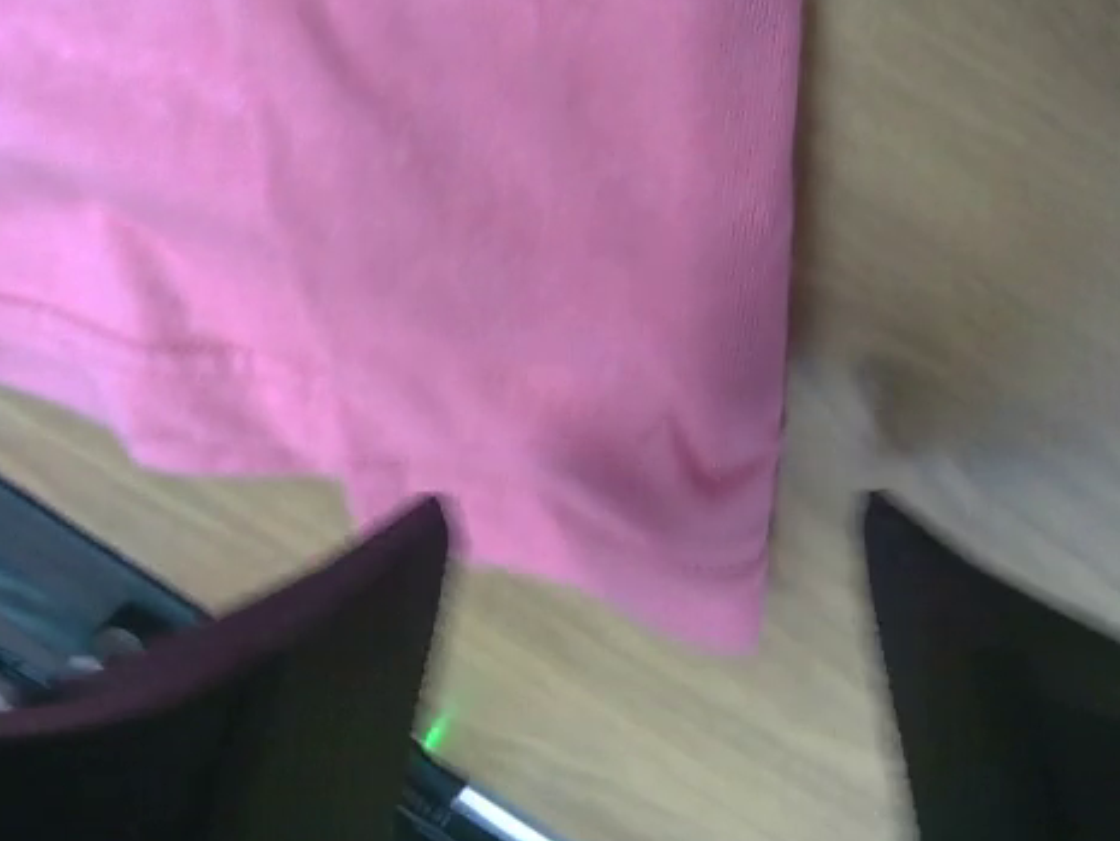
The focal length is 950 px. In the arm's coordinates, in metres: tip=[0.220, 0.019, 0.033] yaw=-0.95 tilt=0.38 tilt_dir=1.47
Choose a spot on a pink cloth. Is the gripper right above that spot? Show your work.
Pink cloth: at (352, 133)
Where the gripper would land: (687, 430)
Error right in the image ≈ -0.057 m
Error up in the image ≈ 0.048 m
Image right, in the arm's axes = (cos(yaw), sin(yaw)) = (cos(-0.95), sin(-0.95)) = (0.582, -0.813)
Image up, in the arm's axes = (-sin(yaw), cos(yaw)) = (0.813, 0.582)
Move = error right × image right + error up × image up = -0.057 × (0.582, -0.813) + 0.048 × (0.813, 0.582) = (0.006, 0.074) m
Goal = tip + move = (0.220, 0.019) + (0.006, 0.074) = (0.226, 0.093) m
Distance to move = √(0.006² + 0.074²) = 0.074 m
Lined up (within 0.02 m)? 0.074 ≥ 0.02, so no
